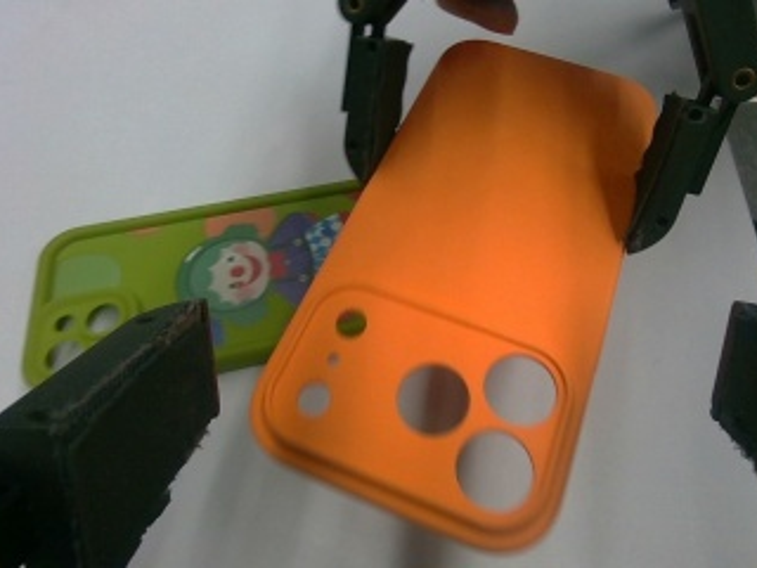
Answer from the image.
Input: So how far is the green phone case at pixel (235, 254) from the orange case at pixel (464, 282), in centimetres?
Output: I'd say 11.7 centimetres.
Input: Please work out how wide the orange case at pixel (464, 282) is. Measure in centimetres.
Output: Close to 7.4 centimetres.
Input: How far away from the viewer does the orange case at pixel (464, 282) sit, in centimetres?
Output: Maybe 13.5 centimetres.
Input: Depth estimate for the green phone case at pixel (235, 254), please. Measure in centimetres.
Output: 21.2 centimetres from the camera.
